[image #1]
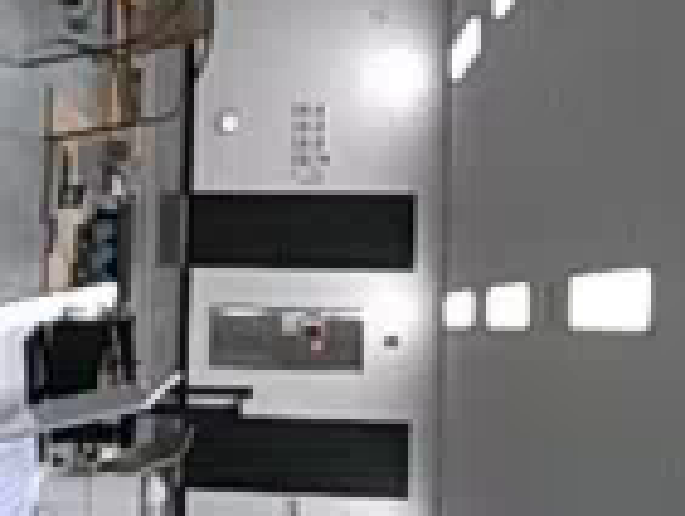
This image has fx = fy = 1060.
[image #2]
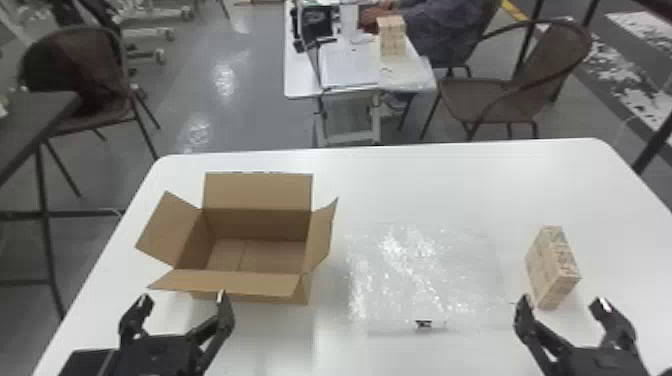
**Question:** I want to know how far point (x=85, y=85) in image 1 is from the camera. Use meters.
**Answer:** roughly 5.24 m

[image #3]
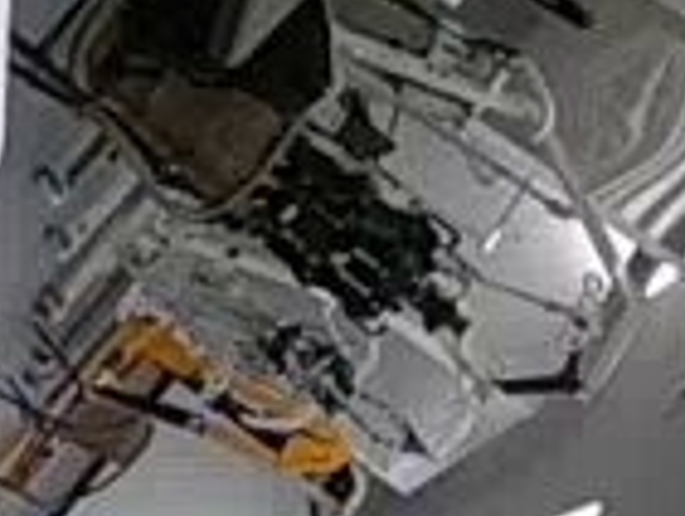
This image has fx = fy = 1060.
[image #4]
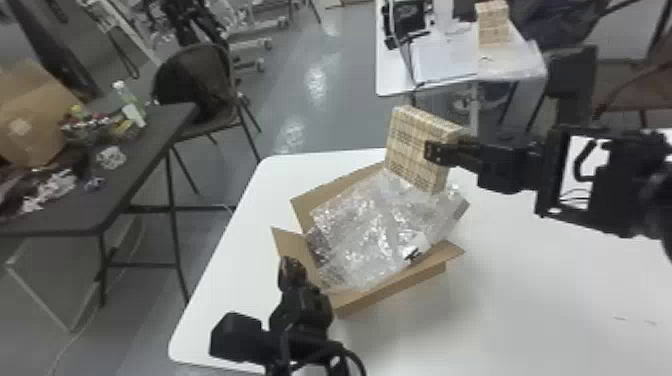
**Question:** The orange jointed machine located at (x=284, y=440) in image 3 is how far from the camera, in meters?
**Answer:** roughly 6.55 m

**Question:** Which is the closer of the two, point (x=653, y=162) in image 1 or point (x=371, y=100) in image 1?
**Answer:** point (x=653, y=162) in image 1

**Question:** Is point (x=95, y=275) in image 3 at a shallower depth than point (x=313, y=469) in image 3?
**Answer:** yep

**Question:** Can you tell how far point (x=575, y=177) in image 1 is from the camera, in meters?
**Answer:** roughly 6.32 m

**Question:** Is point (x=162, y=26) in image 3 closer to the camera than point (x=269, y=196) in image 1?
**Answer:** yep

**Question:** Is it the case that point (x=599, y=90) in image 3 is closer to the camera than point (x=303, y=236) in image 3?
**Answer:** nope

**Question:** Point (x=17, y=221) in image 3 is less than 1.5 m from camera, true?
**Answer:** nope

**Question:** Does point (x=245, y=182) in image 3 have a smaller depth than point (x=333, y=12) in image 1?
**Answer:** yep

